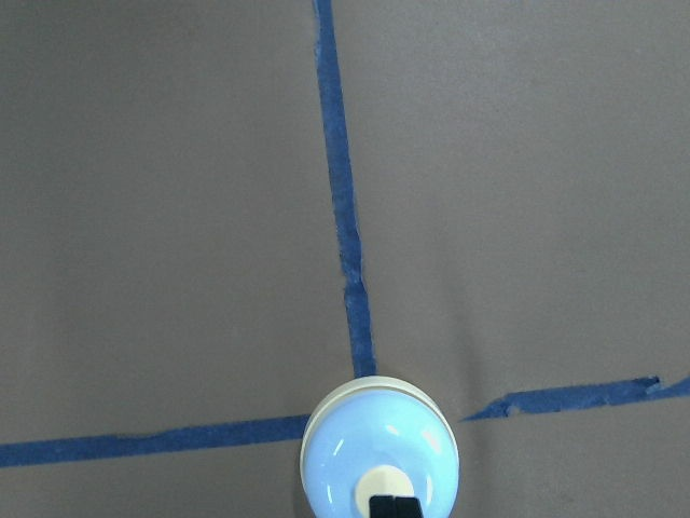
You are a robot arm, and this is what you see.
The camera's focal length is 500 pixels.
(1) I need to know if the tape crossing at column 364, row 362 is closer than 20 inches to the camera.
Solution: yes
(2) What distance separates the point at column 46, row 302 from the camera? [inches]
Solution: The camera is separated from the point at column 46, row 302 by 8.5 inches.
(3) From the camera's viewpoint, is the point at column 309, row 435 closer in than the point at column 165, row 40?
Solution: yes
